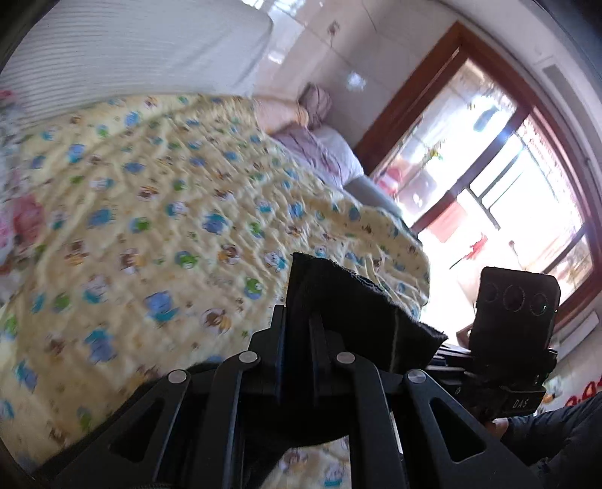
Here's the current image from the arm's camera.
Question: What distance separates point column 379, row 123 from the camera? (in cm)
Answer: About 145.2 cm.

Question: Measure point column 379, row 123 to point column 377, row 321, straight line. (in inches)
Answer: About 69.8 in.

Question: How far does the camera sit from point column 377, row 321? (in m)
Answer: About 0.103 m.

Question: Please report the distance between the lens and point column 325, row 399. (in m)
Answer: About 0.062 m.

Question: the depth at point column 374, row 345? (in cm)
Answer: About 10.3 cm.

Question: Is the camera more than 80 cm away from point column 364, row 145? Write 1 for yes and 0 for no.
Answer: 1

